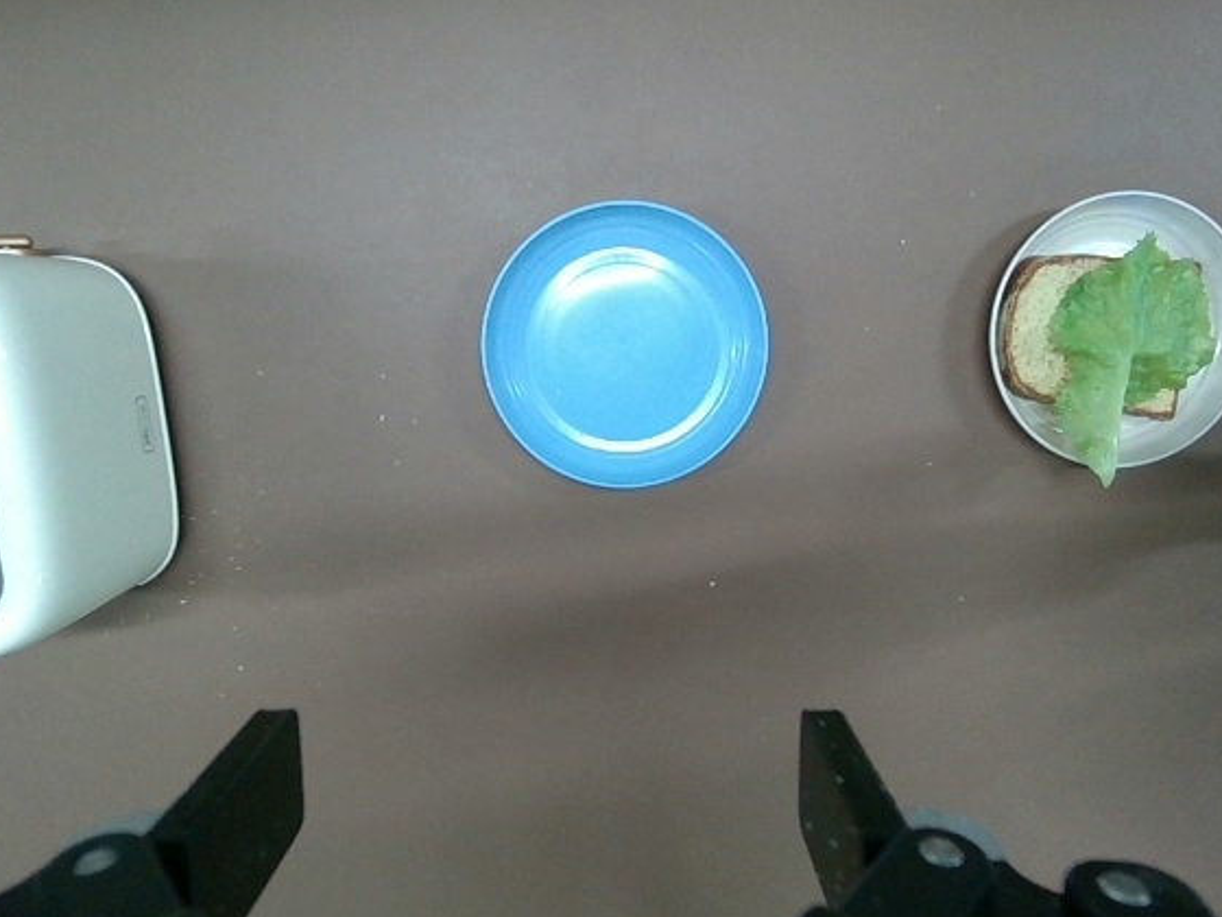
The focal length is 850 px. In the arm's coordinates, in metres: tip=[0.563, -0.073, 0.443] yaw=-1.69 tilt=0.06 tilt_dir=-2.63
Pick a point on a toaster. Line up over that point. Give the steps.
Toaster: pixel (40, 494)
Spot straight below the gripper: (571, 410)
Error right in the picture ≈ -0.284 m
Error up in the picture ≈ -0.019 m
Picture right, in the arm's axes = (cos(yaw), sin(yaw)) = (cos(-1.69), sin(-1.69)) = (-0.119, -0.993)
Picture up, in the arm's axes = (-sin(yaw), cos(yaw)) = (0.993, -0.119)
Move = error right * picture right + error up * picture up = -0.284 * (-0.119, -0.993) + (-0.019) * (0.993, -0.119) = (0.015, 0.284) m
Goal = tip + move = (0.563, -0.073) + (0.015, 0.284) = (0.578, 0.211) m
Distance to move = sqrt(0.015^2 + 0.284^2) = 0.284 m
Lined up before moving (within 0.02 m)? 0.284 >= 0.02, so no
